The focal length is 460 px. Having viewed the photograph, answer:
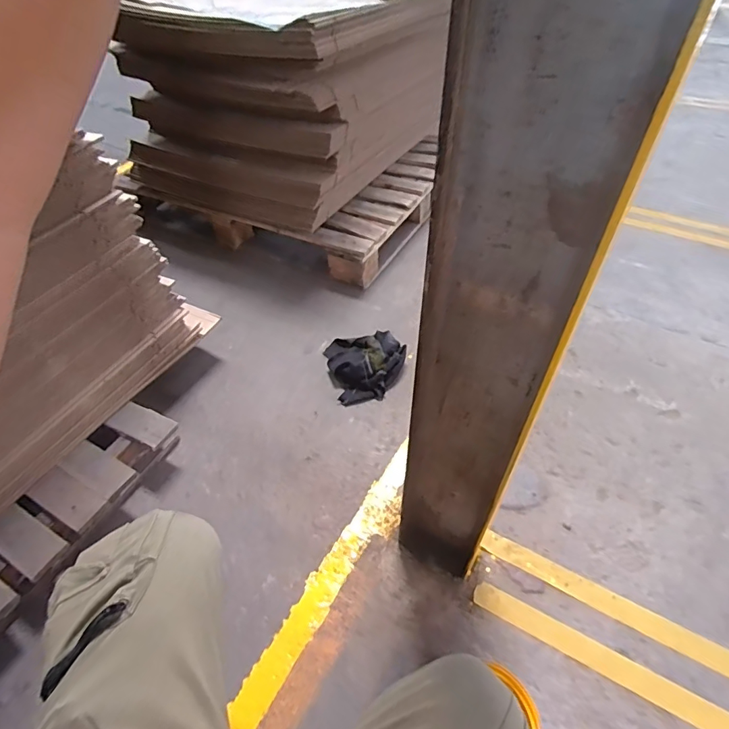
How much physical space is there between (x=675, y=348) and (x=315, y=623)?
1211 millimetres

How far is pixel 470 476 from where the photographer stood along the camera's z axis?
72.7 cm

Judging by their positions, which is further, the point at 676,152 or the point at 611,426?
the point at 676,152

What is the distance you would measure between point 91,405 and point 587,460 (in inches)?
45.11

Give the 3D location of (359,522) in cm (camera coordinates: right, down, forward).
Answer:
(-1.1, 34.1, 98.9)

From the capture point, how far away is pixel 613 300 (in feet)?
4.749

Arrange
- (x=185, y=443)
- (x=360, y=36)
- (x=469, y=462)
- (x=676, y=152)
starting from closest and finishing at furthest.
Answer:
(x=469, y=462) < (x=185, y=443) < (x=360, y=36) < (x=676, y=152)

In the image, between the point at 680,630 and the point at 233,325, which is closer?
the point at 680,630

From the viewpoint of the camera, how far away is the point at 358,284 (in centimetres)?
152.8

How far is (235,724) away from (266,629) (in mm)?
145

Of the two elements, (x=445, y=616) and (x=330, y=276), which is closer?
(x=445, y=616)

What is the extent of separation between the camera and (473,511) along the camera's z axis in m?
0.801

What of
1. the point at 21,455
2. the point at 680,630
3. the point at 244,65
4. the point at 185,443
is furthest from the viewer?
the point at 244,65

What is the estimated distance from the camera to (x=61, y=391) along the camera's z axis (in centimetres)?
93.8

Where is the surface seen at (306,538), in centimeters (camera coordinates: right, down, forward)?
(-12.4, 36.8, 96.7)

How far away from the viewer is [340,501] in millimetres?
1032

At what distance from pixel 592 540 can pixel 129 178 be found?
196.1 cm

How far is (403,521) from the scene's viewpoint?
0.883 m

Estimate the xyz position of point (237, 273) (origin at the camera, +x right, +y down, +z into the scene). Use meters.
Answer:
(-0.467, -0.335, 1.676)

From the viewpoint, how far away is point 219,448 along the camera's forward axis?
113.3cm

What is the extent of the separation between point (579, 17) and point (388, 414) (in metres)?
0.954

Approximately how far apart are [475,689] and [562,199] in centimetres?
49.7

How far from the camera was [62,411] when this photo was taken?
3.108ft
